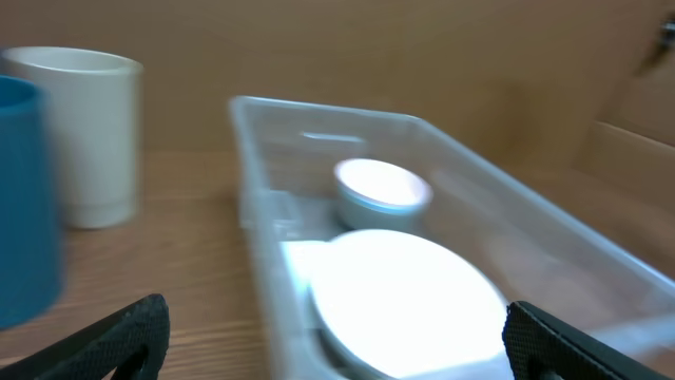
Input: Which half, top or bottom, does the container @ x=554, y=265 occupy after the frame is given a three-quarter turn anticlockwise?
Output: Bottom
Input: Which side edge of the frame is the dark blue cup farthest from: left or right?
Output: Right
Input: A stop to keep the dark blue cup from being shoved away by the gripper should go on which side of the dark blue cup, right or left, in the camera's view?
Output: Left
